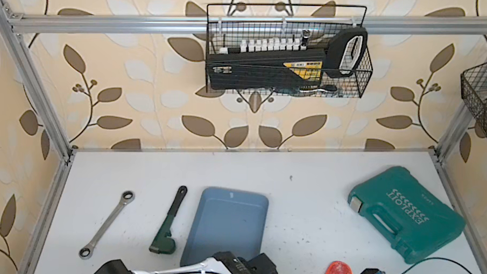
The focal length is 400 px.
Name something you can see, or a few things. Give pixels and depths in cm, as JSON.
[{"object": "silver combination wrench", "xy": [86, 253], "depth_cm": 100.2}, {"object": "green plastic tool case", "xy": [420, 225], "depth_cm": 99.9}, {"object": "aluminium frame", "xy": [57, 141], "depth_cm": 120.6}, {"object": "green pipe wrench", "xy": [164, 243], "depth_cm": 101.1}]
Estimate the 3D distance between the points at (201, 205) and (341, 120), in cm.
49.3
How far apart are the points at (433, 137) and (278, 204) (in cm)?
55.5
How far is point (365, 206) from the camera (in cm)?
103.9
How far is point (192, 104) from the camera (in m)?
1.132
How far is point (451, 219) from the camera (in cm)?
101.9
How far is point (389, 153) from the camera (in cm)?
123.9
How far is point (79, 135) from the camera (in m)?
1.238
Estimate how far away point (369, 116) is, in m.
1.159
